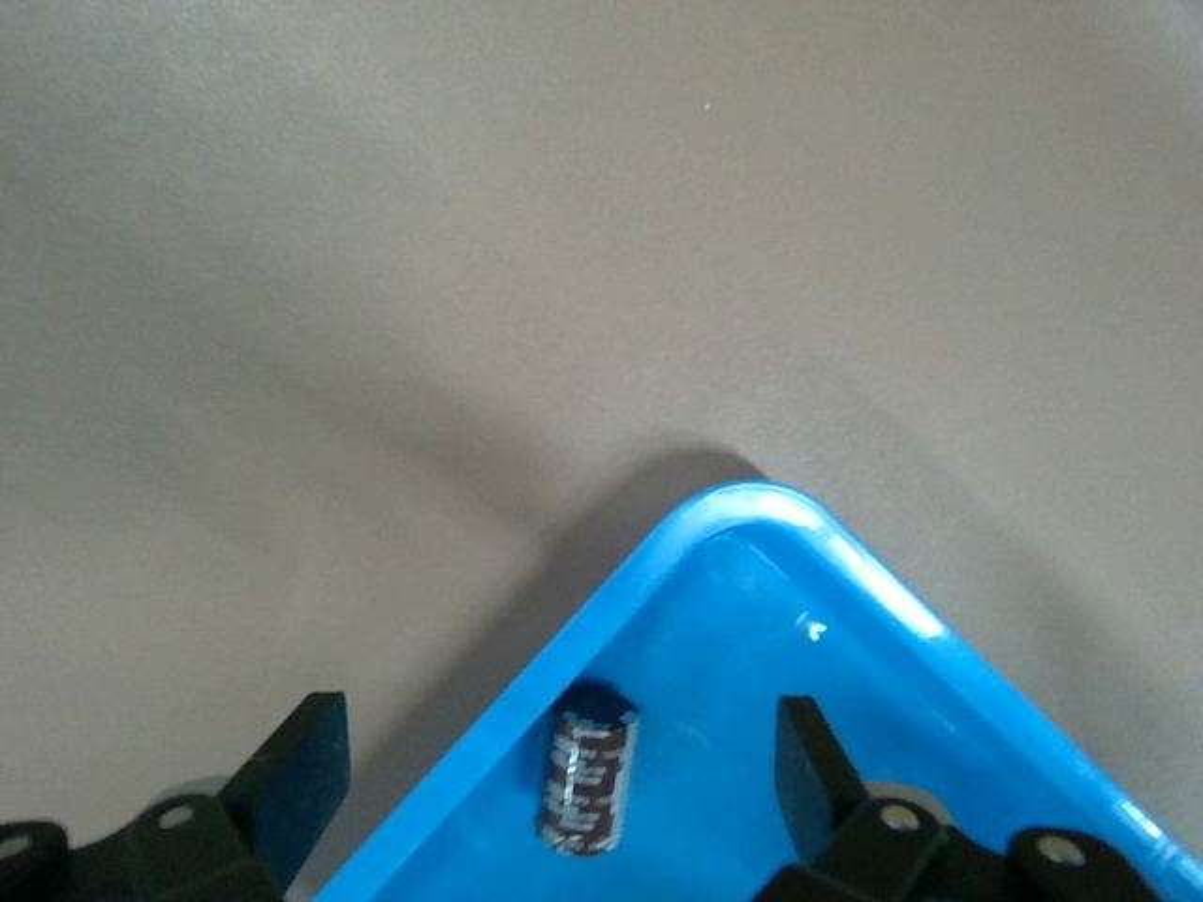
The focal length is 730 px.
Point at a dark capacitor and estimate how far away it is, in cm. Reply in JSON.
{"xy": [593, 771], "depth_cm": 23.0}
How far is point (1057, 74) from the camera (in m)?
0.242
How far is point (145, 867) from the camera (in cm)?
9.6
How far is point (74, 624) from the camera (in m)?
0.233
